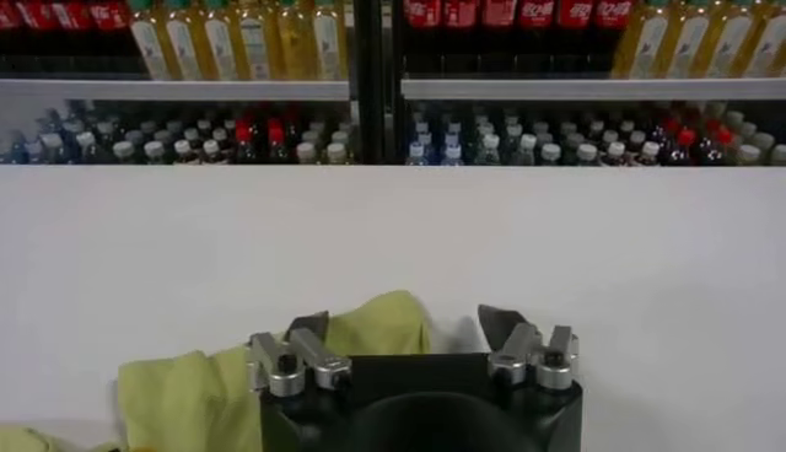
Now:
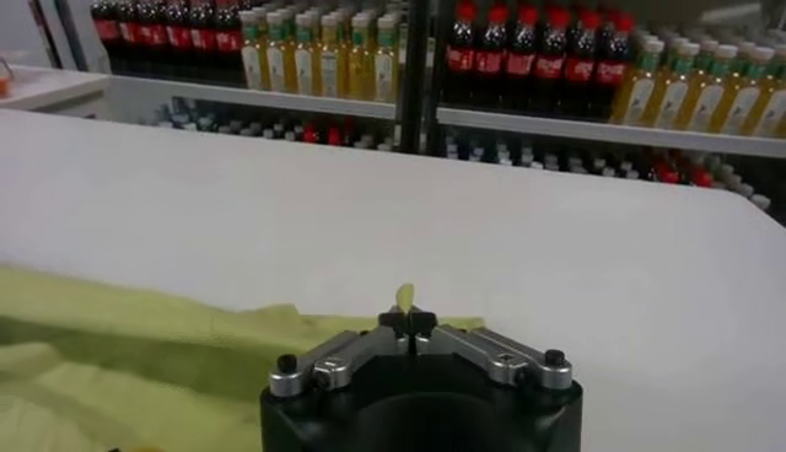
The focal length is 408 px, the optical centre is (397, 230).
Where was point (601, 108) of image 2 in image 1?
[602, 60]
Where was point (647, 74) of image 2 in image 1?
[658, 10]
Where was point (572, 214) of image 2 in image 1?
[678, 247]
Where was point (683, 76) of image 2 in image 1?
[701, 9]
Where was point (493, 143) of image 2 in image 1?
[471, 115]
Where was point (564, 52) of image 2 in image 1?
out of view
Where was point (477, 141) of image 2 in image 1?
[451, 115]
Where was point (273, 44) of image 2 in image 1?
[173, 16]
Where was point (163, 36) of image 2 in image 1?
[15, 16]
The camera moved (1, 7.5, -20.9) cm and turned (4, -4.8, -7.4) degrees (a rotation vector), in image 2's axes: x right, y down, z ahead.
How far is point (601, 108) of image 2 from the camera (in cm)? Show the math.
Same point in image 1: (602, 60)
Lens distortion: small
Without the rotation = (602, 60) rotated by (-4, 4.8, 7.4) degrees = (660, 115)
Shift in x = 660 − 601 = 59 px
Pixels from centre = 660 − 397 = 263 px
Depth = (focal length × move right − pixels from centre × move ahead) ÷ shift = (408 × 1 − 263 × (-20.9)) ÷ 59 = (408 − (-5496.7)) ÷ 59 = 5904.7 ÷ 59 = 100.1 cm
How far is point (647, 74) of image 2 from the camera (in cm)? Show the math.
Same point in image 1: (658, 10)
Lens distortion: small
Without the rotation = (658, 10) rotated by (-4, 4.8, 7.4) degrees = (725, 71)
Shift in x = 725 − 647 = 78 px
Pixels from centre = 725 − 397 = 328 px
Depth = (focal length × move right − pixels from centre × move ahead) ÷ shift = (408 × 1 − 328 × (-20.9)) ÷ 78 = (408 − (-6855.2)) ÷ 78 = 7263.2 ÷ 78 = 93.1 cm
